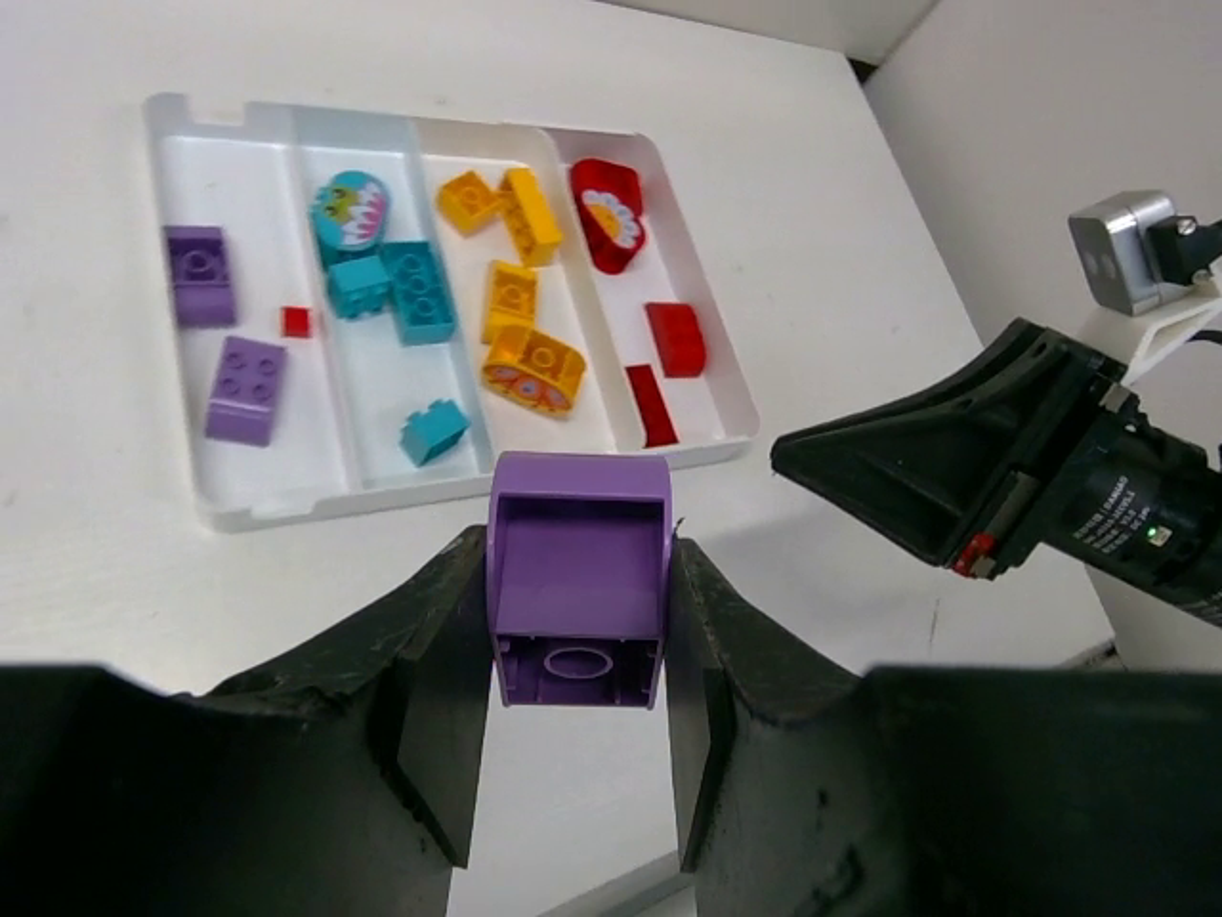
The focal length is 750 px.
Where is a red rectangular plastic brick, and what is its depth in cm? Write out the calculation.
Pixel: (659, 430)
Edges: (641, 365), (662, 443)
Size in the image = sqrt((662 - 641)^2 + (443 - 365)^2) = 81 px
Real size ≈ 5.8 cm
Depth = focal length * real size / size in the image = 750 * 5.8 / 81 = 53.7 cm
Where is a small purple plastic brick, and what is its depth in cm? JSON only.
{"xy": [579, 524], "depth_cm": 13.8}
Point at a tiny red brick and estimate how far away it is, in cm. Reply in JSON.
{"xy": [294, 316], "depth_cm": 44.7}
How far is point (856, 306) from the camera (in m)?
0.704
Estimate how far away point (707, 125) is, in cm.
70.6
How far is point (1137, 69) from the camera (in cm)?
66.0
